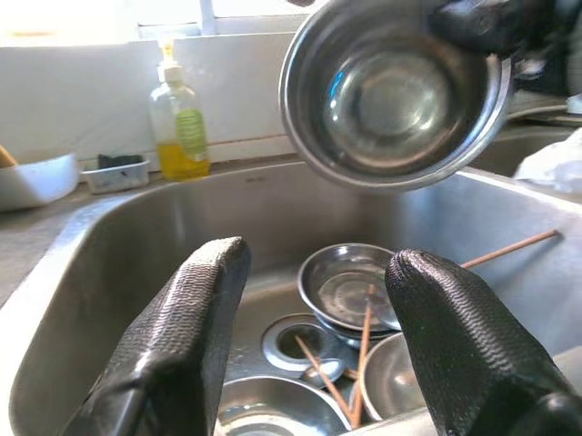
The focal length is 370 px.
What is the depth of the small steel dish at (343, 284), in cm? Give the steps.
Physical size ≈ 9.9 cm
Endpoints: (299, 272), (368, 291)
Apparent size = √((368 - 299)² + (291 - 272)²) = 72 px
Distance from the camera = focal length × physical size / apparent size = 370 × 9.9 / 72 = 50.9 cm
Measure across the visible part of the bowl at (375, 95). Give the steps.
Physical size ≈ 13.8 cm
Endpoints: (279, 95), (509, 95)
Apparent size = 509 - 279 = 230 px
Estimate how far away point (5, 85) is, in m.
0.484
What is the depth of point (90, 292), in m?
0.322
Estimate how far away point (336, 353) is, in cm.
46.8
